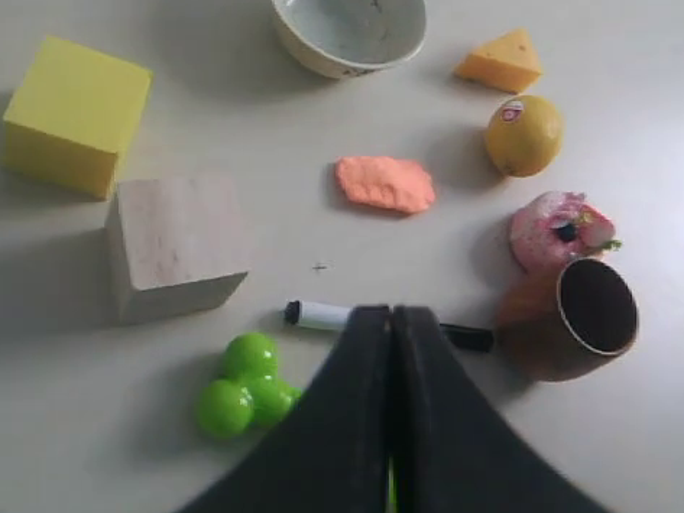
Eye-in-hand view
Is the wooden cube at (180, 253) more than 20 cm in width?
No.
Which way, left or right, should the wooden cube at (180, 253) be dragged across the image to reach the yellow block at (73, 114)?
Left.
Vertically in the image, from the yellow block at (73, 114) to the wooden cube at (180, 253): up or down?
Down.
